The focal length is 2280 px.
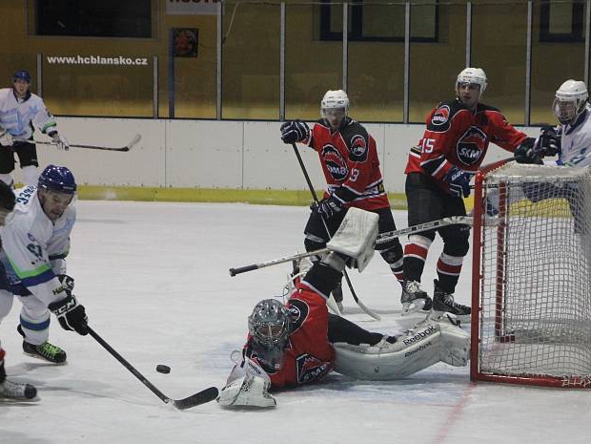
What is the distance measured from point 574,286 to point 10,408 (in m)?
2.26

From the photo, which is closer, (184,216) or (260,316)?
(260,316)

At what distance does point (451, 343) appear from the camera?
8431 mm

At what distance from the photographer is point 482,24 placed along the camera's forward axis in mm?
20323

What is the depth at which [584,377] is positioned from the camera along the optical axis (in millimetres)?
8237

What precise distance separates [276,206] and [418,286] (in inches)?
377

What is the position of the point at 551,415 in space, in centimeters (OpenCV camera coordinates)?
(85, 64, 755)

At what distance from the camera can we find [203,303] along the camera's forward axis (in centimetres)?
1155

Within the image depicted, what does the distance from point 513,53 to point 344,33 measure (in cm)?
161

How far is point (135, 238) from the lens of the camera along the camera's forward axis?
632 inches

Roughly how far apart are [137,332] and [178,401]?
101 inches

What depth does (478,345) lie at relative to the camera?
27.6 feet

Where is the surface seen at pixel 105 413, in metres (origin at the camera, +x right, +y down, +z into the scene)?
(-0.63, 0.63, 7.55)

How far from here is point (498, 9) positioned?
796 inches

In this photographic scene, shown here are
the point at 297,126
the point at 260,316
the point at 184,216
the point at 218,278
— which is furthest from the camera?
the point at 184,216

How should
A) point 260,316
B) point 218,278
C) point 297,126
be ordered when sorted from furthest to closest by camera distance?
point 218,278 → point 297,126 → point 260,316

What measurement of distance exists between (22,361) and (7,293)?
695 millimetres

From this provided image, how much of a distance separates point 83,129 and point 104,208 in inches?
62.1

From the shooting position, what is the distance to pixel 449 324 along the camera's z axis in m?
8.60

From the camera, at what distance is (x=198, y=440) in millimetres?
6907

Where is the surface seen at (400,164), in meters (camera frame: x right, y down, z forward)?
(0.92, -0.50, 19.90)

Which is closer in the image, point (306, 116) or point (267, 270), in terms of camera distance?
point (267, 270)

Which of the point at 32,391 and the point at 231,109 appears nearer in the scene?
the point at 32,391
